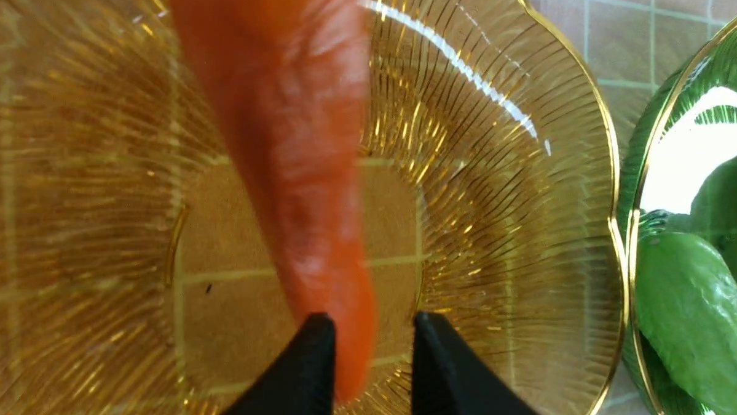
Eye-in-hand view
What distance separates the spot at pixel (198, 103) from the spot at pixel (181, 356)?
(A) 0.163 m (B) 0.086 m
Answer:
(B)
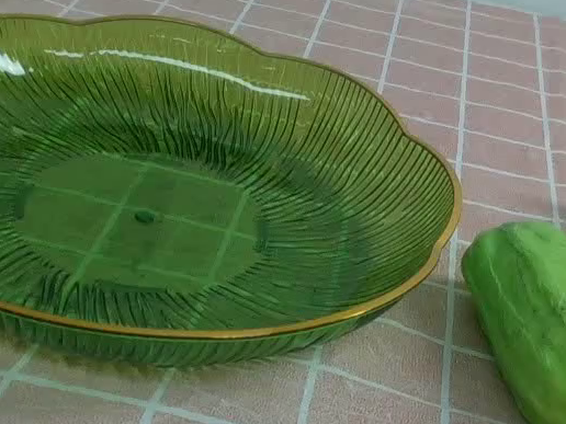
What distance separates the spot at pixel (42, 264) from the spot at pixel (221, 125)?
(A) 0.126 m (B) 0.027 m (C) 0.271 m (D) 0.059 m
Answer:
(A)
